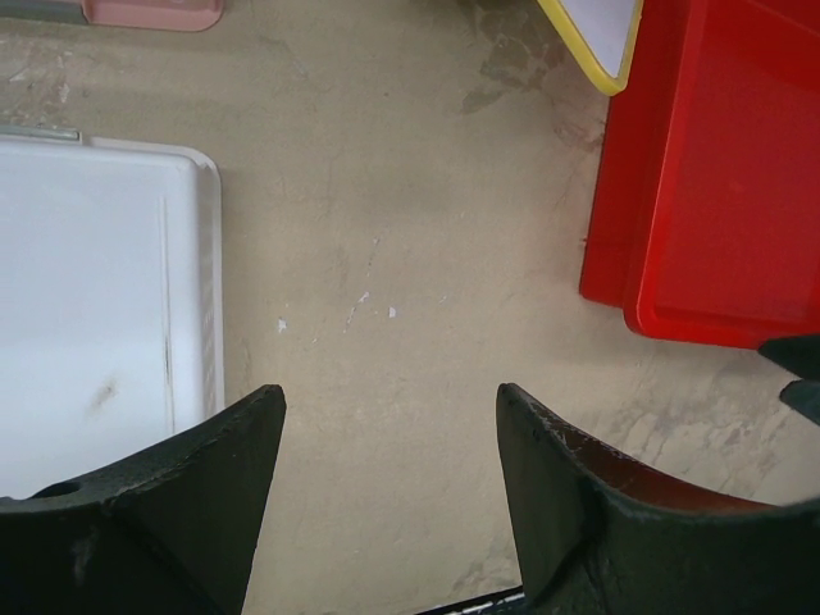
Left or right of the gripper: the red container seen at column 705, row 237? right
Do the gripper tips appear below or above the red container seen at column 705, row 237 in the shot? below
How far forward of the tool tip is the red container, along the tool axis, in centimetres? 24.7 centimetres
